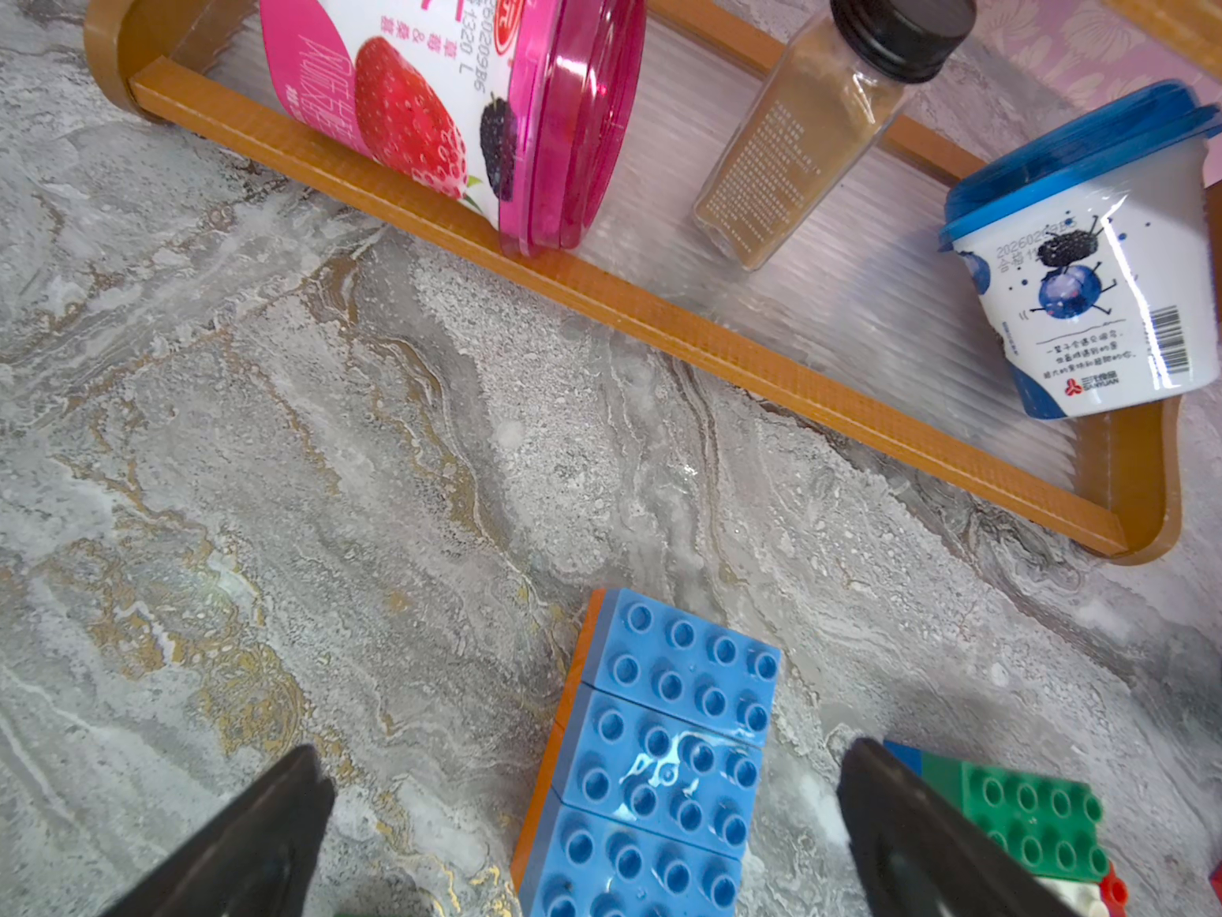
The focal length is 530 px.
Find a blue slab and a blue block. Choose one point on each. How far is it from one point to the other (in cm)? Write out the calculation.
Blue slab: pixel (615, 882), depth ≈ 15.8 cm
Blue block: pixel (663, 659), depth ≈ 17.7 cm
Difference in the image plane ≈ 5.8 cm
Depth difference = 17.7 − 15.8 = 1.9 cm
Straight-line distance = √(difference in the image plane² + depth difference²) = √(5.8² + 1.9²) = 6.1 cm
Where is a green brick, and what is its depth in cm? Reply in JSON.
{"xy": [1036, 814], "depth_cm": 19.9}
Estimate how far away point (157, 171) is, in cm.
20.9
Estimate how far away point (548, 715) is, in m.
0.201
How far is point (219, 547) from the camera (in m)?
0.186
